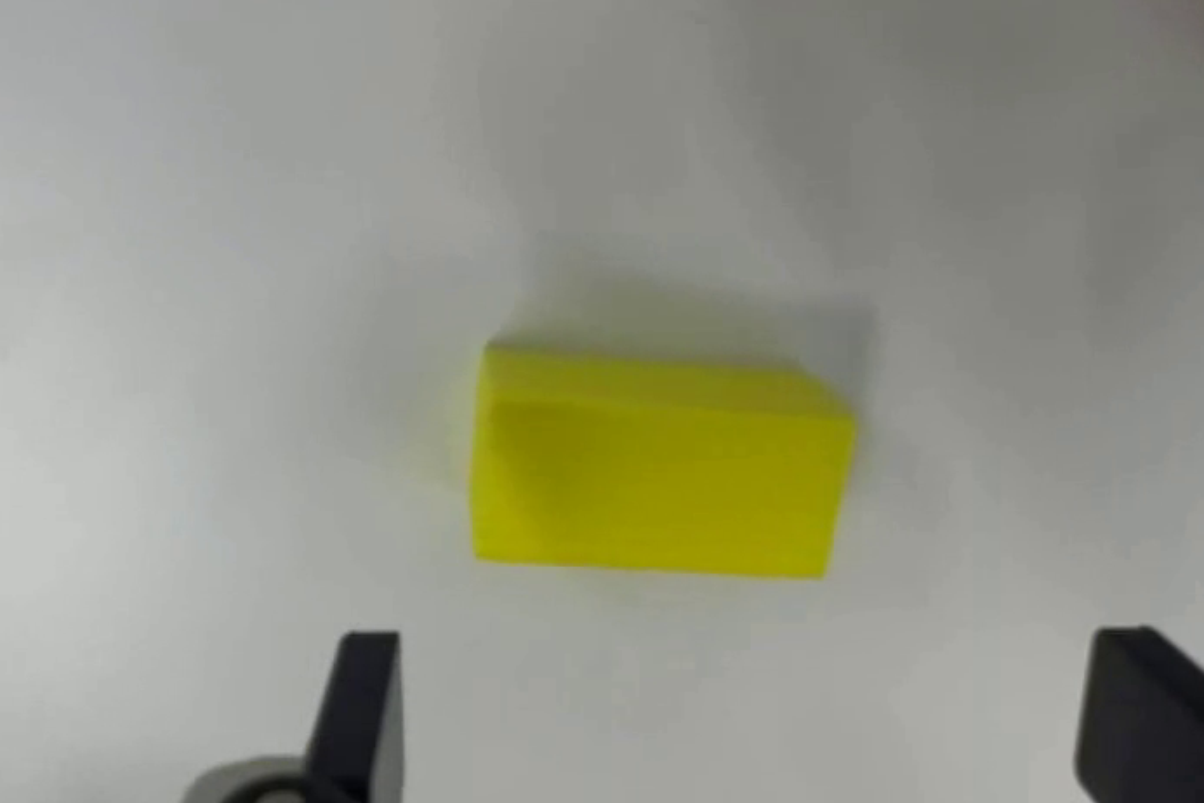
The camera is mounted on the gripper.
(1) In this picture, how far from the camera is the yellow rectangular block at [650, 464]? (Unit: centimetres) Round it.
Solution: approximately 20 cm
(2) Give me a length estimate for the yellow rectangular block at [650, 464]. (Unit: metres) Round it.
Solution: approximately 0.06 m
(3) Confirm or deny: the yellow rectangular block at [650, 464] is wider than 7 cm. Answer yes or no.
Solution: no
